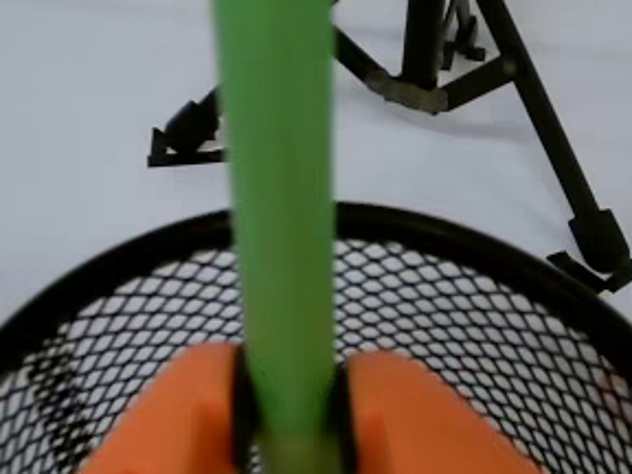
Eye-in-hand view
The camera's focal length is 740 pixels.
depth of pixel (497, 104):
331 mm
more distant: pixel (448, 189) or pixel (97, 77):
pixel (97, 77)
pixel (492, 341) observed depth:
120 mm
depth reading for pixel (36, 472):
107 mm
